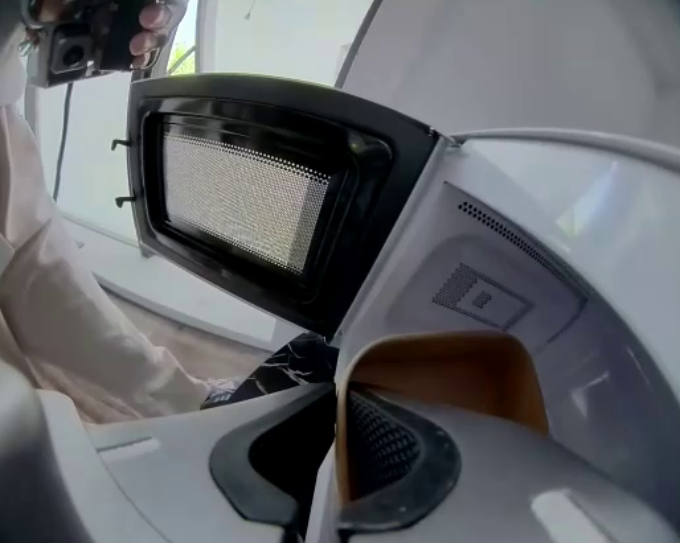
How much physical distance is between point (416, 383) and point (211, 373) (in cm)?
101.8

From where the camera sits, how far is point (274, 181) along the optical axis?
17.2 cm

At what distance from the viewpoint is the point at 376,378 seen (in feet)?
0.38

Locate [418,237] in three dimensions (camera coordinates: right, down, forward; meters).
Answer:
(0.061, -0.027, 0.148)

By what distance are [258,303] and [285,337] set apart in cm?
70.2

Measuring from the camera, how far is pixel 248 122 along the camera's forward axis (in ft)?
0.45

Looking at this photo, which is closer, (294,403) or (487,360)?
(294,403)

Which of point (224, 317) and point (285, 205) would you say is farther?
point (224, 317)

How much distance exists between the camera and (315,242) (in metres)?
0.19

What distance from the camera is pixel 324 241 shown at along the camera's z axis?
184 millimetres

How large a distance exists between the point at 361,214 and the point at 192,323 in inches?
43.39

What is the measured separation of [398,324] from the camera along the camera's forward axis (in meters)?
0.22

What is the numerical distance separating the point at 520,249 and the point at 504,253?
0.01 m

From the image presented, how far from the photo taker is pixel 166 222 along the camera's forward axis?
231 millimetres

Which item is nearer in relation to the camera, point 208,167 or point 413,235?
point 413,235

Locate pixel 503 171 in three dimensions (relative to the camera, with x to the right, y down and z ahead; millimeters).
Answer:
(66, -42, 64)

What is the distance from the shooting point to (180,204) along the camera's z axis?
0.21 metres
